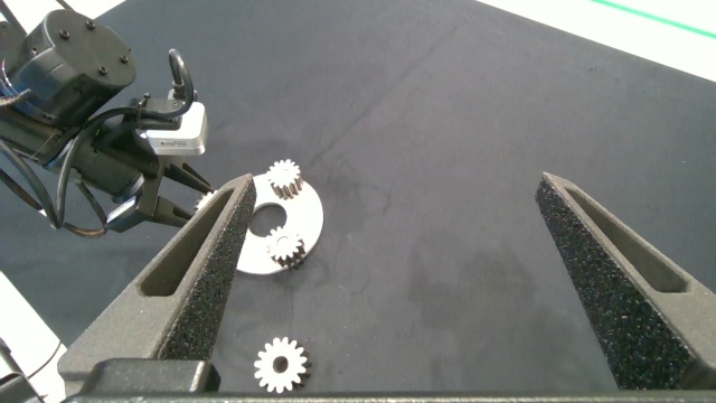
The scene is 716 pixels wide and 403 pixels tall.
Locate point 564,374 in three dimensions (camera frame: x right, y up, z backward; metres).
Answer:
(0.199, -0.171, -0.357)

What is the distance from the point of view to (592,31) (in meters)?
0.608

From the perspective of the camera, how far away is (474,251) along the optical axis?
424 mm

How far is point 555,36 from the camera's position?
59.7 centimetres

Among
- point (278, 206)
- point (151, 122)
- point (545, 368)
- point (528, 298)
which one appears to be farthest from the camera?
point (278, 206)

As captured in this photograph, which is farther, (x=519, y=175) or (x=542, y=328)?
(x=519, y=175)

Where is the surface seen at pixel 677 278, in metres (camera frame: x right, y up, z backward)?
(0.070, -0.017, -0.080)

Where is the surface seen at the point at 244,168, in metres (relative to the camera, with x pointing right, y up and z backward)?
(-0.163, 0.046, -0.500)

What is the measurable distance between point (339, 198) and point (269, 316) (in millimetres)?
164

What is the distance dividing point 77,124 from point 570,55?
0.647 meters

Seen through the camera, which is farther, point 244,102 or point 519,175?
point 244,102

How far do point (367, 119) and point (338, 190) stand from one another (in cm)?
12.7

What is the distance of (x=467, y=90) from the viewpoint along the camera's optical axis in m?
0.549

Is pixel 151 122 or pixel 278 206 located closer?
pixel 151 122

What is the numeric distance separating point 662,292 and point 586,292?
2.1cm

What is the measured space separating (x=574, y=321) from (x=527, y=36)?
0.462m

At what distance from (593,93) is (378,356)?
48.2cm

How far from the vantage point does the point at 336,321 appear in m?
0.392

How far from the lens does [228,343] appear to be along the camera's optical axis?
0.386 m

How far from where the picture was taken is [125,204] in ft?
1.058

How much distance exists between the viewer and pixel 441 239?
0.433 meters

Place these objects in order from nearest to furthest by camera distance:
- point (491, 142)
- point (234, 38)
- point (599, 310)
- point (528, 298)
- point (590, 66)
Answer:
point (599, 310)
point (528, 298)
point (491, 142)
point (590, 66)
point (234, 38)

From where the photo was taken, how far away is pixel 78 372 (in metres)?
0.063
